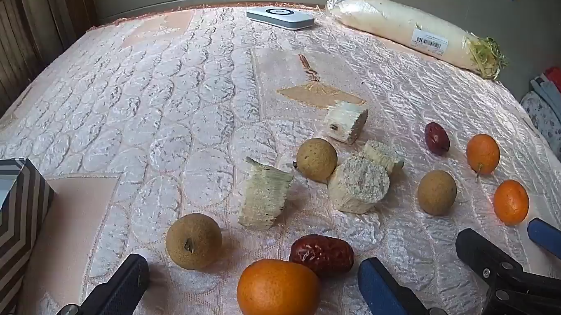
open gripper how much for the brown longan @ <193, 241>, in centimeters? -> 2.5 centimeters.
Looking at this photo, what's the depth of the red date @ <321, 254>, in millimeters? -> 102 millimeters.
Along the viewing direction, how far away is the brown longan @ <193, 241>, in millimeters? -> 101 millimeters.
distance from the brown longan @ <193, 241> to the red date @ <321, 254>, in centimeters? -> 5.4 centimeters.
